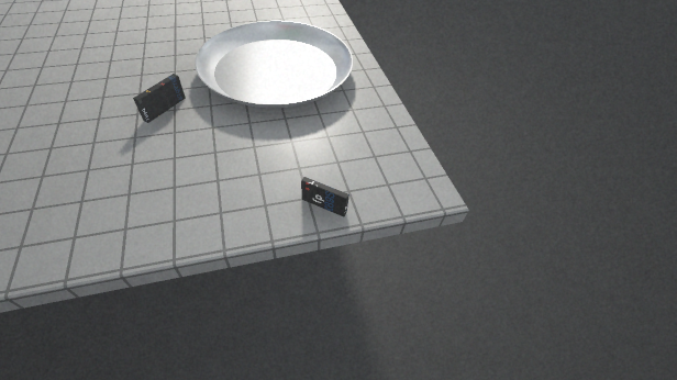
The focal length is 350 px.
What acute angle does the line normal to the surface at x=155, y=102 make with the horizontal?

~0 degrees.

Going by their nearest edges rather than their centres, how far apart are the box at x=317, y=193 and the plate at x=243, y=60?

~16.2 cm.

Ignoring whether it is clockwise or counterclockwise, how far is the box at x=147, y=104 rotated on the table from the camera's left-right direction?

~60 degrees.

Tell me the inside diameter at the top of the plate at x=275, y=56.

~27.1 cm.

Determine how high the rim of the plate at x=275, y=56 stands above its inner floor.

~2.4 cm.

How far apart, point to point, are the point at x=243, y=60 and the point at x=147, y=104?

~20.8 cm.

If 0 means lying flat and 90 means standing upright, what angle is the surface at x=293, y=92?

~0 degrees.

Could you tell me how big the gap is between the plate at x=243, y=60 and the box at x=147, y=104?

~3.1 cm.

